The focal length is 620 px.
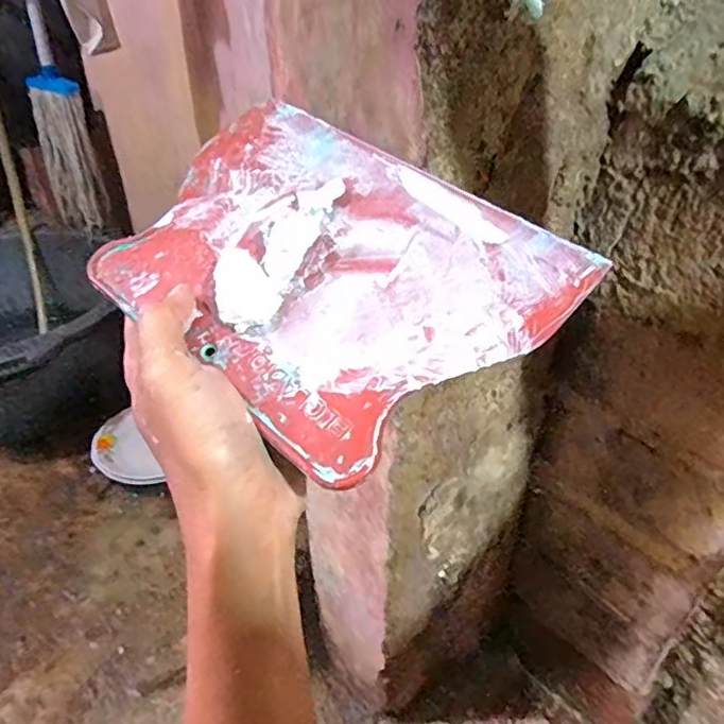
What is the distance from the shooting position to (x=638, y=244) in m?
0.434

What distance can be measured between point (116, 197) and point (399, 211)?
125.2 cm

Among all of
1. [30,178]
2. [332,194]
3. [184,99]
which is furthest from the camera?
[30,178]

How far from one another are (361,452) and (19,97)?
1.399 m

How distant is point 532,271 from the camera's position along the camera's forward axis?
256 mm

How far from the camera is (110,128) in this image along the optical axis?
1.302m

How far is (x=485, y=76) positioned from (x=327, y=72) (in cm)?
8.9

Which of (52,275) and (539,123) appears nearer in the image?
(539,123)

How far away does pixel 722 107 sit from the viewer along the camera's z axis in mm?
361

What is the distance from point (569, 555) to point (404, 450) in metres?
0.283

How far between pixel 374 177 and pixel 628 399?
309 millimetres

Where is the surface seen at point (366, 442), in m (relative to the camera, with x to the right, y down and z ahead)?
(0.002, 0.030, 0.228)

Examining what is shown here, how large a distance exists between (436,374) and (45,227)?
1415mm

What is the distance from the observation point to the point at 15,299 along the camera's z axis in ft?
4.720

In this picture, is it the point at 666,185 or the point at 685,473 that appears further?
the point at 685,473

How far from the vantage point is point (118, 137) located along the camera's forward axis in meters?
1.291

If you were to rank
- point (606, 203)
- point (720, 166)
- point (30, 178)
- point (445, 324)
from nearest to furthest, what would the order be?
1. point (445, 324)
2. point (720, 166)
3. point (606, 203)
4. point (30, 178)

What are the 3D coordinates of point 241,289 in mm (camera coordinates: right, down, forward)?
(-51, -31, 262)

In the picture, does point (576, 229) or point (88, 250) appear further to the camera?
point (88, 250)

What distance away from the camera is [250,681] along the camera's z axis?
219 millimetres

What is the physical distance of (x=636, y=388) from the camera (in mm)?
484

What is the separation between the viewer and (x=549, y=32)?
333 millimetres

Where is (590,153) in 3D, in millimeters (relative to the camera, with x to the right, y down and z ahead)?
(156, -142, 420)
